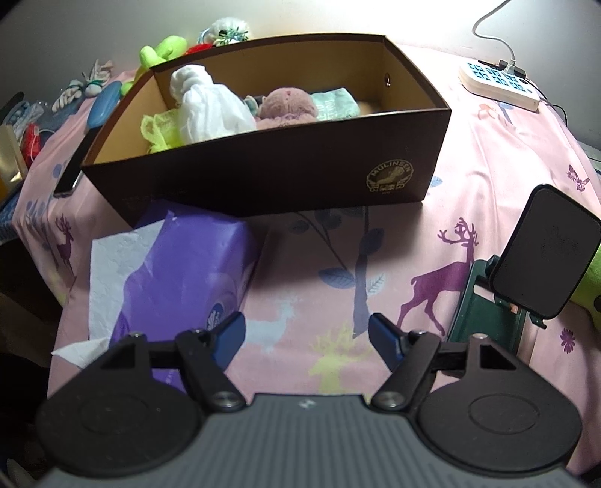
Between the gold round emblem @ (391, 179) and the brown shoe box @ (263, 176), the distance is 4.3 inches.
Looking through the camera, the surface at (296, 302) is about 9.0 inches away.
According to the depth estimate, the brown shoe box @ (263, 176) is 8.4 inches from the camera.
